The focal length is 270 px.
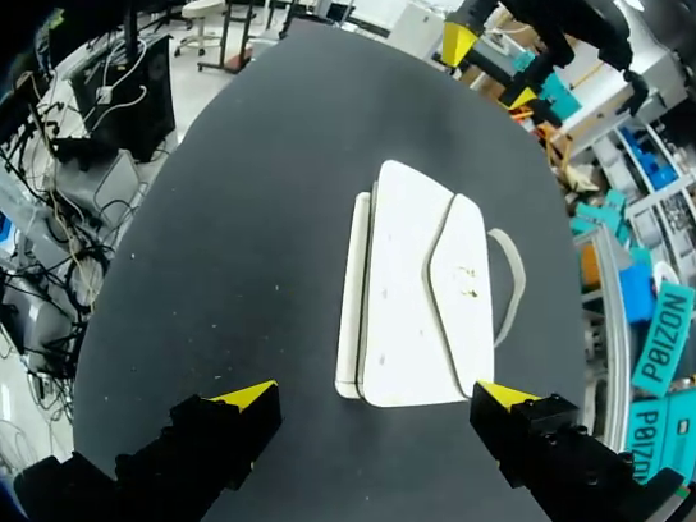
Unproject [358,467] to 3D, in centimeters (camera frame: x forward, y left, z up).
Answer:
(18.1, -0.5, -17.3)

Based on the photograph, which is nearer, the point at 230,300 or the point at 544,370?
the point at 230,300

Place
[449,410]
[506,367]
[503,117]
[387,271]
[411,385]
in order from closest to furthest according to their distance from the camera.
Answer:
[411,385]
[387,271]
[449,410]
[506,367]
[503,117]

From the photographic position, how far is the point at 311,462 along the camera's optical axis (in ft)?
0.566

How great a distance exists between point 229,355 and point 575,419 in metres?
0.215

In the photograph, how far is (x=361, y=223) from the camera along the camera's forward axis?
271 millimetres

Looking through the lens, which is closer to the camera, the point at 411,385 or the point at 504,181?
the point at 411,385

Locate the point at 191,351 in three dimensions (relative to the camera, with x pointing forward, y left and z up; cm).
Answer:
(17.9, 12.5, -6.7)

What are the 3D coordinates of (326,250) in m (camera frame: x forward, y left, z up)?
(0.248, 0.019, 0.010)

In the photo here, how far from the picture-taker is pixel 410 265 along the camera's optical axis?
0.670 feet

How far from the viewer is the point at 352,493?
0.553 feet

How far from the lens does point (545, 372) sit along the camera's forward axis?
0.285 m

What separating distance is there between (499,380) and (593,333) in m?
1.256

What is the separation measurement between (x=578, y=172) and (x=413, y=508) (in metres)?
3.090

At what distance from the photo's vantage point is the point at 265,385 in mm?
99

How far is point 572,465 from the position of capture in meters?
0.034

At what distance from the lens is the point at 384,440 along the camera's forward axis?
0.196 meters

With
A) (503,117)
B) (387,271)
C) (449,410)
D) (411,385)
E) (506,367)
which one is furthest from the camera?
(503,117)

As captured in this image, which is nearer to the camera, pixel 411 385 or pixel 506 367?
pixel 411 385

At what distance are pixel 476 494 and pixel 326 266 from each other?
30.4 cm

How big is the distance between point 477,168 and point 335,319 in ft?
1.117

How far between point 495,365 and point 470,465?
120 mm

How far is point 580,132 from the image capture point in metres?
2.092
